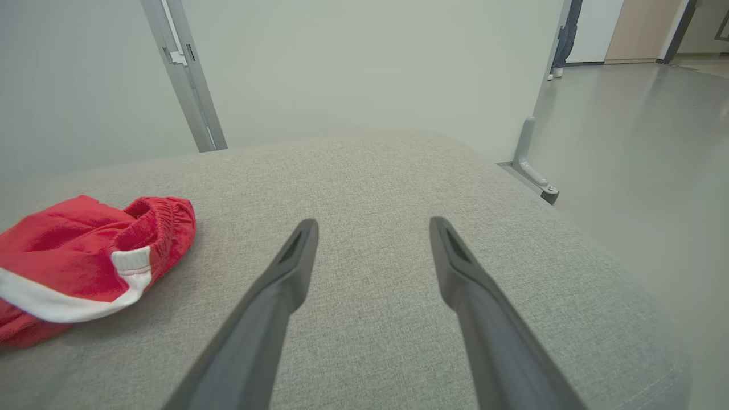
(1) Let me know the depth of pixel (152, 343). Report lengths in cm. Tell me briefly.
Solution: Approximately 19.1 cm.
(2) Which of pixel (326, 118) and pixel (95, 235) is at the greater distance from the camera? Tell me briefly.
Solution: pixel (326, 118)
(3) From this vantage point, how far off is pixel (348, 288) in cm? Tell me briefly.
Solution: The camera is 22.8 cm from pixel (348, 288).
(4) In three-dimensional space, how far apart are pixel (85, 140) and pixel (465, 292) in cm? Tell me briefly.
Solution: About 88.4 cm, straight-line.
(5) need distance pixel (95, 235) to pixel (326, 118)
Report lengths in cm. Tell me briefly.
Solution: That's roughly 61.7 cm.
(6) In three-dimensional space, how far apart are pixel (348, 288) and pixel (152, 343) in cm? Tell me briefly.
Solution: Roughly 14.4 cm.
(7) Depth estimate for pixel (85, 140), please. Report lengths in cm. Tell me briefly.
Solution: That's 62.3 cm.
